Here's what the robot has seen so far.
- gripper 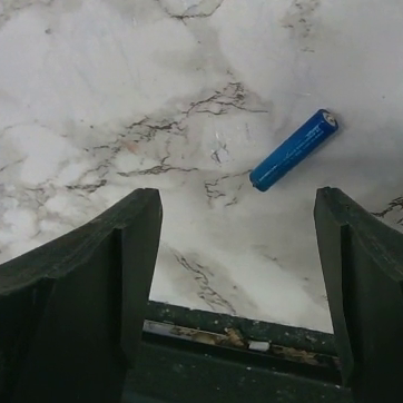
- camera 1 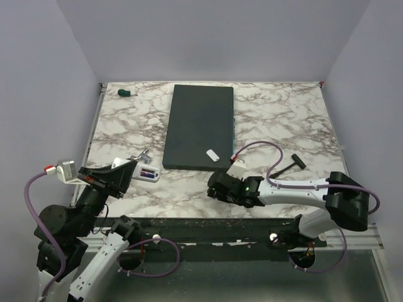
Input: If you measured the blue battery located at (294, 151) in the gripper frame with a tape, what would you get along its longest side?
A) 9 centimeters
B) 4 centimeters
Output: B
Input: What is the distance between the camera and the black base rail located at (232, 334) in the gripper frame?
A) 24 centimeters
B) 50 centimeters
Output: A
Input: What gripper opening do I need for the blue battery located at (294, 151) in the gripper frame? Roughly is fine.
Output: 1 centimeter
